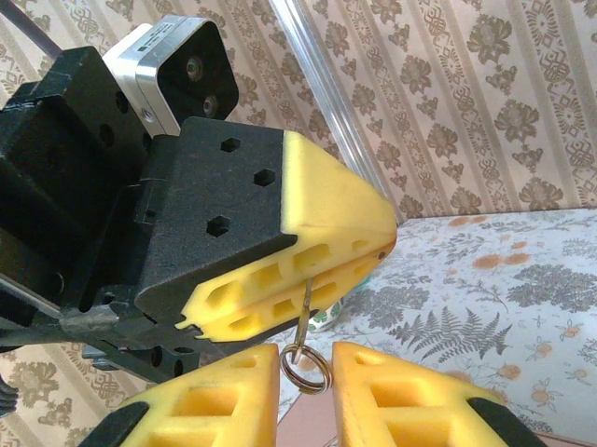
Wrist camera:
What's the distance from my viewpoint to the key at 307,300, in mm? That's 102 millimetres.
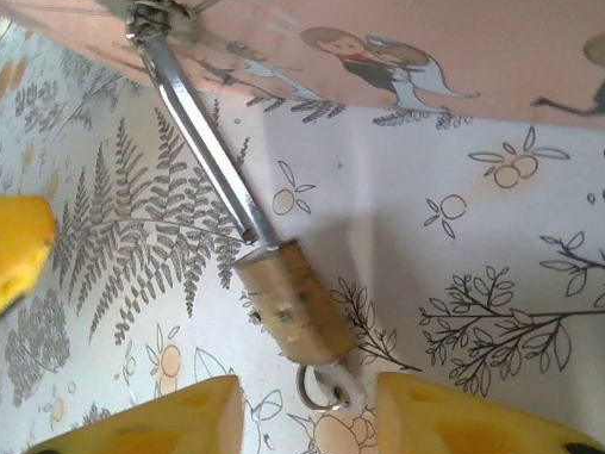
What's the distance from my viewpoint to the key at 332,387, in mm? That's 111 millimetres.
